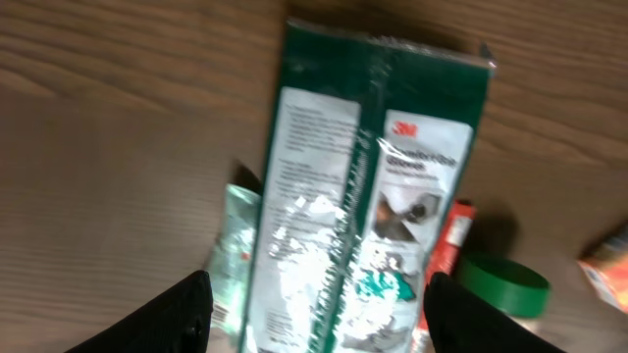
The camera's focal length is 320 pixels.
Question: Which of the spot at (446, 328) and the spot at (566, 248) is at the front, depth-wise?
Answer: In the comparison between the spot at (446, 328) and the spot at (566, 248), the closer to the camera is the spot at (446, 328).

Question: Which of the spot at (349, 74) and the spot at (244, 297) is at the front, depth-wise?
Answer: In the comparison between the spot at (349, 74) and the spot at (244, 297), the closer to the camera is the spot at (349, 74).

Question: What's the z-distance of the spot at (106, 47) from the camera?
Answer: The depth at the spot at (106, 47) is 21.8cm.

Question: How far from the camera would you say the spot at (45, 183) is?
Answer: The range from the camera to the spot at (45, 183) is 23.2cm.

Question: Camera distance of the spot at (142, 52)?
Answer: The distance from the camera to the spot at (142, 52) is 22.1cm.

Question: How far is it from the spot at (106, 47) over to the spot at (244, 297)?
Answer: The spot at (106, 47) and the spot at (244, 297) sit about 20.3cm from each other.

